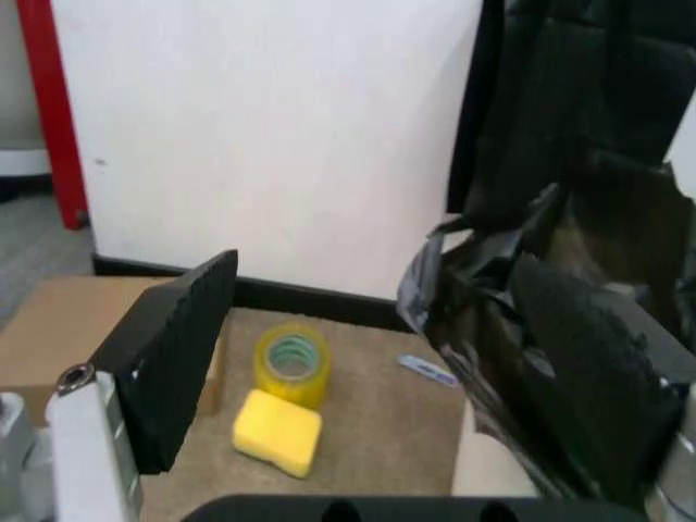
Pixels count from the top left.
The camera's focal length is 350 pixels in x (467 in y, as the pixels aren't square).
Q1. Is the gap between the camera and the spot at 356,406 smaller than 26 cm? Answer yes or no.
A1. no

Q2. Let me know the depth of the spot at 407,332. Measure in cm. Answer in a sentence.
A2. The spot at 407,332 sits 71 cm from the camera.

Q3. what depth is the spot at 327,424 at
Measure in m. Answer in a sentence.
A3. The z-distance from the camera to the spot at 327,424 is 0.54 m.

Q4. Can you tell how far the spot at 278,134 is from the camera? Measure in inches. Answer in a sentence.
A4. The spot at 278,134 sits 23 in from the camera.

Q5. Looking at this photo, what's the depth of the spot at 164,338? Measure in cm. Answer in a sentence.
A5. The camera is separated from the spot at 164,338 by 8 cm.

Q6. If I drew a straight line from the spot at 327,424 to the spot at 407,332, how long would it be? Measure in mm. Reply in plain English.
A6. Straight-line distance, the spot at 327,424 to the spot at 407,332: 238 mm.

